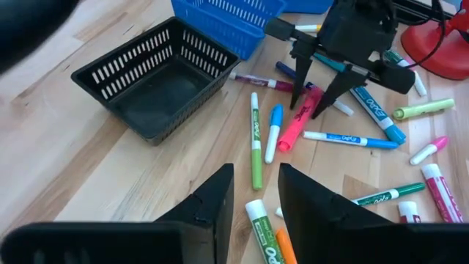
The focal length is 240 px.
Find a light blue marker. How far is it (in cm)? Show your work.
Pixel: (368, 142)
Opposite edges: (303, 134), (398, 146)
Size in the image = √((398 - 303)² + (146 - 134)²) = 96 px
Real size ≈ 13.4 cm
Distance from the camera = focal length × real size / size in the image = 240 × 13.4 / 96 = 33.5 cm
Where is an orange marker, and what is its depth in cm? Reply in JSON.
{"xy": [281, 235], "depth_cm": 23.7}
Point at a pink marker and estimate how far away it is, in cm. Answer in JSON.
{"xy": [438, 143], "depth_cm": 33.8}
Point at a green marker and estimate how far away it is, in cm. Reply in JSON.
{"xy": [390, 194], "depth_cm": 28.2}
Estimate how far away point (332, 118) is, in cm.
34.2
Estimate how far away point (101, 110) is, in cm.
28.4
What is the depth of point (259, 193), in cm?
26.5
